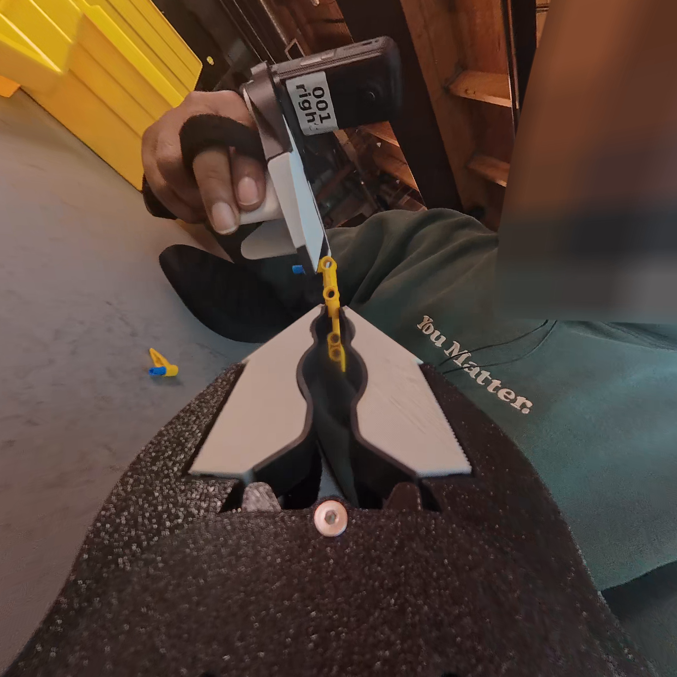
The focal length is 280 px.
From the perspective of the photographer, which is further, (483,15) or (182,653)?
(483,15)

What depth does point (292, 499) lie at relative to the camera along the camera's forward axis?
19.6 cm

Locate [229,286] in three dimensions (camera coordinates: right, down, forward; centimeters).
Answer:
(-11.9, -5.6, 31.0)

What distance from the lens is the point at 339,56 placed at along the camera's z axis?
0.634 feet

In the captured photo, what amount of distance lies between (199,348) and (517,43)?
11.812 ft

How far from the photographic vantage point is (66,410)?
0.423ft

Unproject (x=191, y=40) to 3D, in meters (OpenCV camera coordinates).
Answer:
(-1.964, -3.998, 3.809)

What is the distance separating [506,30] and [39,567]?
3.75m

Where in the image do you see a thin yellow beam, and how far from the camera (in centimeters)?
[331, 295], 14.5 centimeters

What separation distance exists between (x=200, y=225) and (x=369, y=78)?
323mm

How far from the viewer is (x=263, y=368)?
0.309 ft

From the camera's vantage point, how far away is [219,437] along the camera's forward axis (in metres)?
0.07

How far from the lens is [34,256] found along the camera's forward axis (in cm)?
17.0

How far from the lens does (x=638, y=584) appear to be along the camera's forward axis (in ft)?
0.61

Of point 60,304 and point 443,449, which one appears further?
point 60,304

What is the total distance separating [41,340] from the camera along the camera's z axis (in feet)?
0.46

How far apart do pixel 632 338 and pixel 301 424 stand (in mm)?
298

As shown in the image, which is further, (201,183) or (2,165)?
(2,165)
